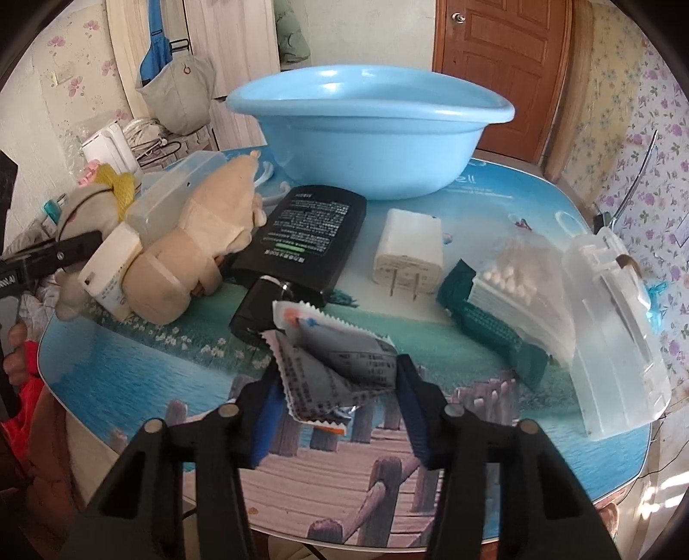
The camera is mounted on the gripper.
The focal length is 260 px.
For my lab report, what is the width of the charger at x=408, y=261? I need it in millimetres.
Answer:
36 millimetres.
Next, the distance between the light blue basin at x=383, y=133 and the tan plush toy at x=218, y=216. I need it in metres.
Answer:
0.106 metres.
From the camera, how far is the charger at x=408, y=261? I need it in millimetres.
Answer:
135 millimetres.
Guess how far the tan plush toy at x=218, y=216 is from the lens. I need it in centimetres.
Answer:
13.4 centimetres.
